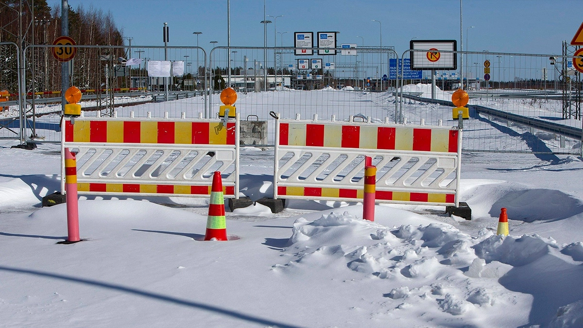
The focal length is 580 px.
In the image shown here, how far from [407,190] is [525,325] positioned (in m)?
4.66

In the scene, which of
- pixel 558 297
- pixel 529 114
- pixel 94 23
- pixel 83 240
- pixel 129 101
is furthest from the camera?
pixel 94 23

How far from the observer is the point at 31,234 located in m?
6.55

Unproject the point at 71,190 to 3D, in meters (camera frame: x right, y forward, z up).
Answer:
(-2.28, 6.03, -0.27)

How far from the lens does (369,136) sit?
802 centimetres

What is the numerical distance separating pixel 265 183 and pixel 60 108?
82.2ft

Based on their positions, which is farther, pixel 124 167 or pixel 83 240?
pixel 124 167

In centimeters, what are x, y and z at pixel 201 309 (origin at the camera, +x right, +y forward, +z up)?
(-62, 404, -101)

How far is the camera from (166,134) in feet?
27.0

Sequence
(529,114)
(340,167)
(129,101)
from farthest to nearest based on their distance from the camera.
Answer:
(129,101)
(529,114)
(340,167)

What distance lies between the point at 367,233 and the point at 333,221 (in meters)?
0.52

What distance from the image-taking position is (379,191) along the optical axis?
8141 millimetres

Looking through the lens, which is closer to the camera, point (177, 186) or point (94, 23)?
point (177, 186)

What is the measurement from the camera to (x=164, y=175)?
834 cm

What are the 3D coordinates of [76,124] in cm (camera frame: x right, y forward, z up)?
(-304, 823, 56)

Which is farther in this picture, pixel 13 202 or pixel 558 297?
pixel 13 202

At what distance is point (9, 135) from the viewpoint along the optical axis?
18141mm

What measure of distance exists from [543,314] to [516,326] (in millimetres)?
213

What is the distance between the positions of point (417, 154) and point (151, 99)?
2400cm

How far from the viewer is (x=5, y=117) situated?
2731 centimetres

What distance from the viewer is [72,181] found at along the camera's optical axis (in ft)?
19.7

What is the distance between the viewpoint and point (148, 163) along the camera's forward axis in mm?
11875

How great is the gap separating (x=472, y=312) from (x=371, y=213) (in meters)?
2.86
